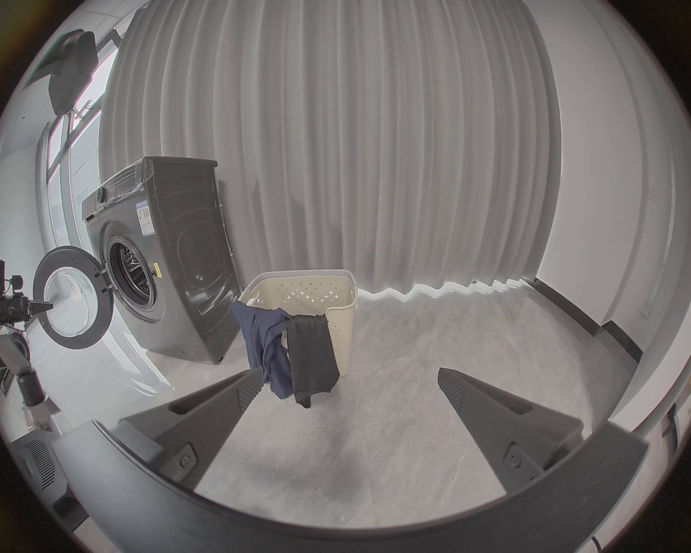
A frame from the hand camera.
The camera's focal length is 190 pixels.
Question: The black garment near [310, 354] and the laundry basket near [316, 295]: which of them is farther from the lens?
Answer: laundry basket

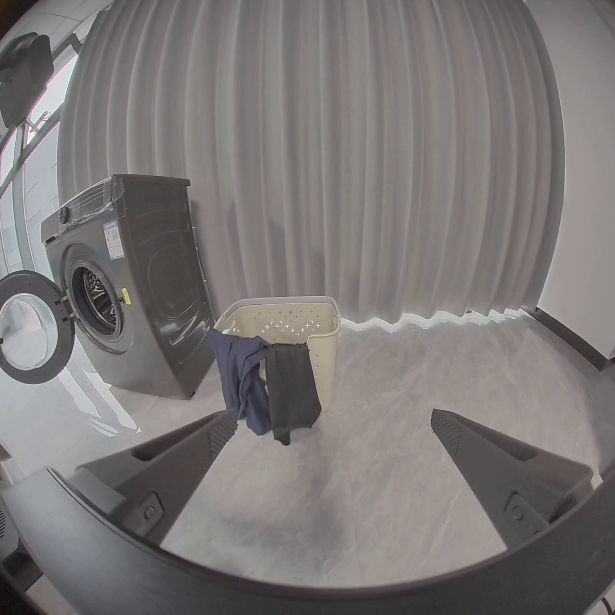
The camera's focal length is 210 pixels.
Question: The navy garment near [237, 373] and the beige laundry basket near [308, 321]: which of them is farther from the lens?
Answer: beige laundry basket

